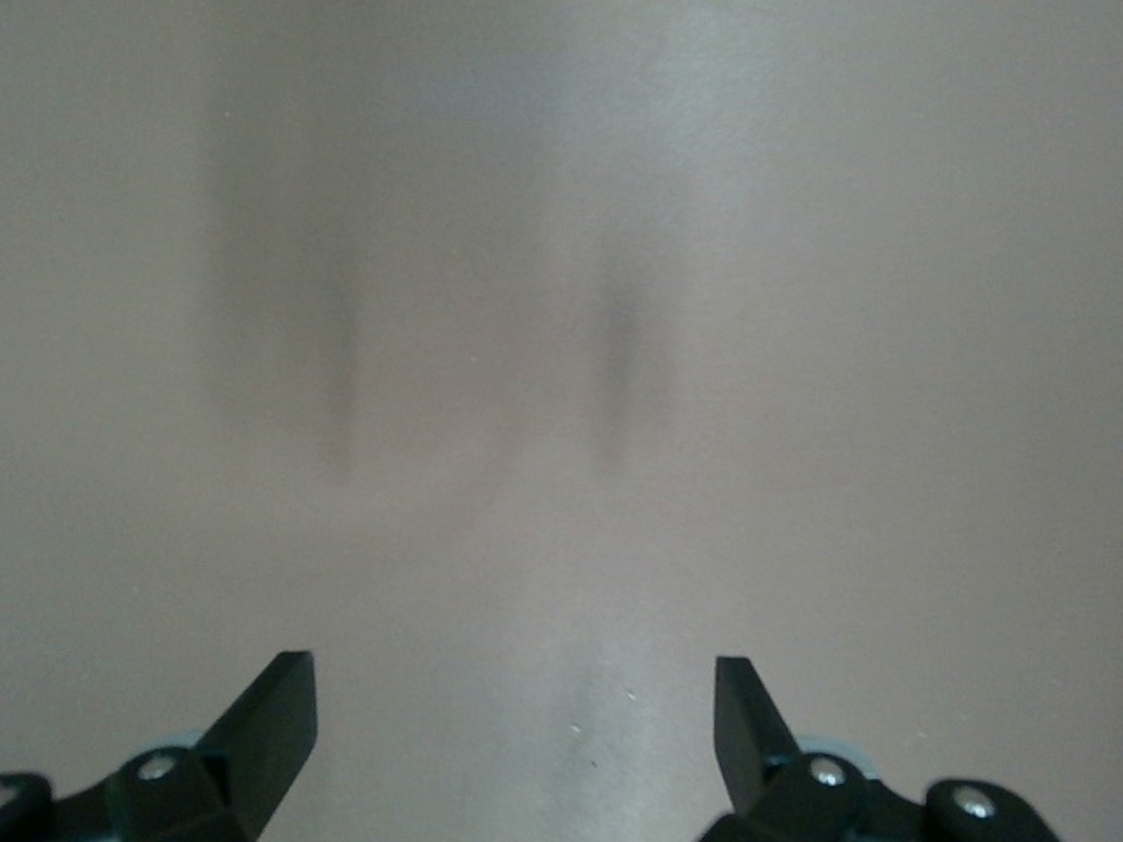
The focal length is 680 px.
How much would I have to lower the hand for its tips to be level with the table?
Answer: The tips are 6.8 centimetres up.
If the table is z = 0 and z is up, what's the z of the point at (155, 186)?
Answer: It's 0.0 centimetres up.
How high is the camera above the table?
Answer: The camera is at 22.7 centimetres.
